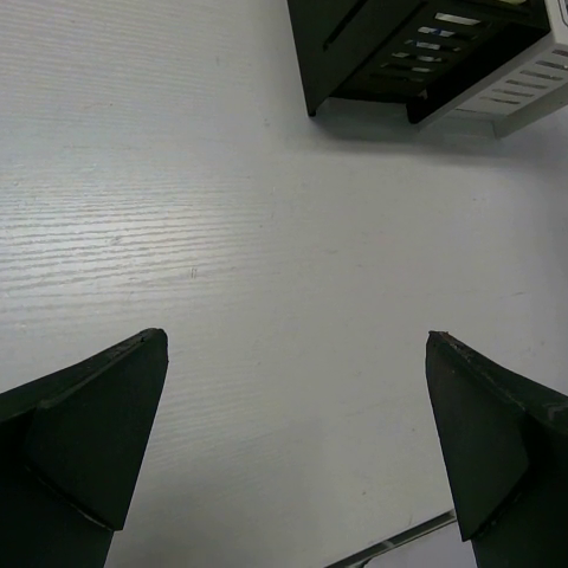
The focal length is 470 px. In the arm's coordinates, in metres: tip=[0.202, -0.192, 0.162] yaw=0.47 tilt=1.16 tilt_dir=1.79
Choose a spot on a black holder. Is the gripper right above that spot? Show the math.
Black holder: at (412, 53)
Where the gripper would land: (177, 361)
Gap right in the image ~ 0.109 m
Gap up in the image ~ 0.190 m
Image right, in the arm's axes = (cos(yaw), sin(yaw)) = (cos(0.47), sin(0.47)) = (0.892, 0.453)
Image up, in the arm's axes = (-sin(yaw), cos(yaw)) = (-0.453, 0.892)
Move = gap right * image right + gap up * image up = 0.109 * (0.892, 0.453) + 0.190 * (-0.453, 0.892) = (0.011, 0.219) m
Goal = tip + move = (0.202, -0.192) + (0.011, 0.219) = (0.213, 0.027) m
Length of the move = sqrt(0.011**2 + 0.219**2) = 0.219 m
Lined up (within 0.02 m)? 0.219 >= 0.02, so no
